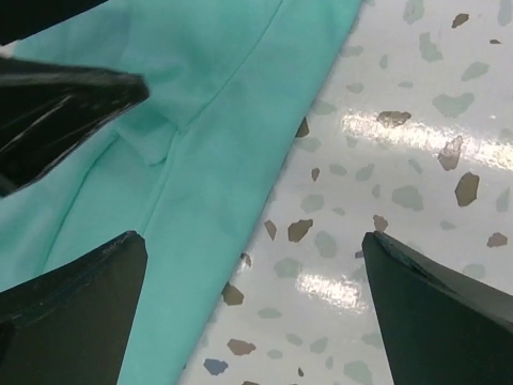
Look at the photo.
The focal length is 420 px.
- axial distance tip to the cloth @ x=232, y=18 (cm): 19
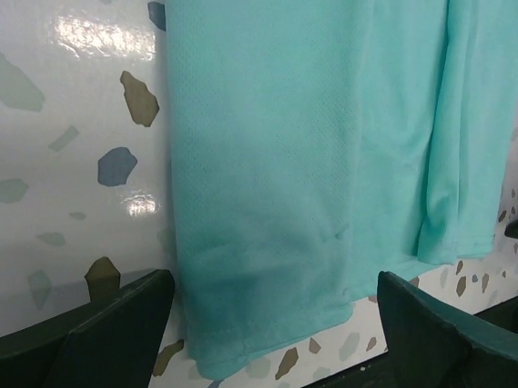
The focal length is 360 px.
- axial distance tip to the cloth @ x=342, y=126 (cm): 8
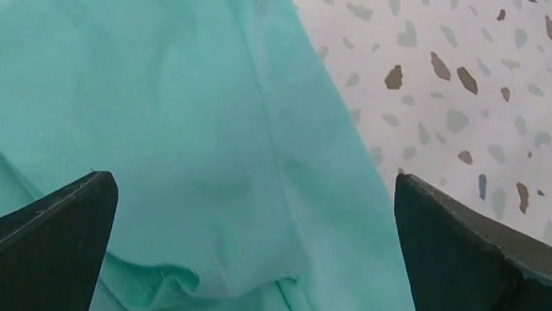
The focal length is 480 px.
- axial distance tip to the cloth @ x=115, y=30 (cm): 9
